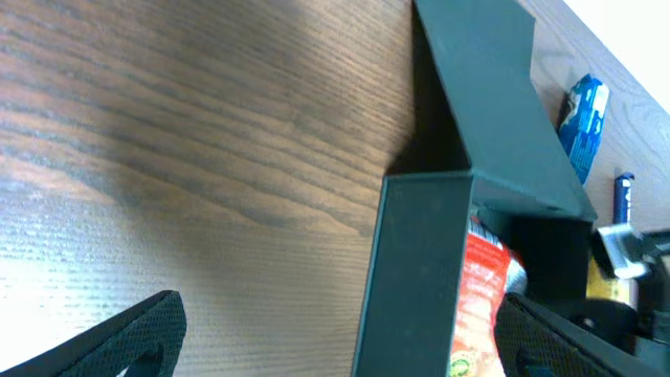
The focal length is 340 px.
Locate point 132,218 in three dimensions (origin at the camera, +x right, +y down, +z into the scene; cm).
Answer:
(-10.9, 1.6, 17.9)

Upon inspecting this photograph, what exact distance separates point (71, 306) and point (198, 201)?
0.078 meters

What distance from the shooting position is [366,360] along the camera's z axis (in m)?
0.257

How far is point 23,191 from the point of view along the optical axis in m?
0.155

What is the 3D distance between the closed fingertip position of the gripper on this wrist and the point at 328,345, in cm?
17.5

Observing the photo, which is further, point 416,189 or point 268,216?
point 416,189

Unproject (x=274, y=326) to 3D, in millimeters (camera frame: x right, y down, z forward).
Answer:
(-42, 91, 225)

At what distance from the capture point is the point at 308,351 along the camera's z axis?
0.240 m

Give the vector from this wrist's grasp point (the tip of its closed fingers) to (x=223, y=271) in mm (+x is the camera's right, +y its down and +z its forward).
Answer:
(-69, 17, 111)

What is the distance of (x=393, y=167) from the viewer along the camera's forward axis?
0.931 feet

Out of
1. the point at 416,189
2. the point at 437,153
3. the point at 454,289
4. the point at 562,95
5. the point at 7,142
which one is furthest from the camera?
the point at 562,95

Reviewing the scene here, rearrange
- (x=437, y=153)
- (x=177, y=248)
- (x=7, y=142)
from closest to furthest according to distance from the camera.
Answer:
(x=7, y=142), (x=177, y=248), (x=437, y=153)

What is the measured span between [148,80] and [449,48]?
0.742 feet

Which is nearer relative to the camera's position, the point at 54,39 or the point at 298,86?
the point at 54,39

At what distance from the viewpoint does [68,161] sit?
16.4 cm

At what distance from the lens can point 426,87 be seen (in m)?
0.306

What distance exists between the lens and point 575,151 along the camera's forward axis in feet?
1.363

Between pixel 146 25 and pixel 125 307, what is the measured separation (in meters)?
0.151

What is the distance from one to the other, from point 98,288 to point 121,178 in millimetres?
57

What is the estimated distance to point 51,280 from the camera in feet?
0.528

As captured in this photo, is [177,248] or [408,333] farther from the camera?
[408,333]

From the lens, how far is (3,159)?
15.1 centimetres

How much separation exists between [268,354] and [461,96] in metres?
0.225

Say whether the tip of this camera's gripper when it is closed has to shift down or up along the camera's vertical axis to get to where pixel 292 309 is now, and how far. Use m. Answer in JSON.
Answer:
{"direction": "down", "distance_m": 0.049}

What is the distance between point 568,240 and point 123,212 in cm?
37.9

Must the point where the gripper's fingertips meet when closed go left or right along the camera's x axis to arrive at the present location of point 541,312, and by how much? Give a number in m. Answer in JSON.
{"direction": "right", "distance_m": 0.048}

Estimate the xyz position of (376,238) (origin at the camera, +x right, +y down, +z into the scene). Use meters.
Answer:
(0.031, 0.040, 0.272)
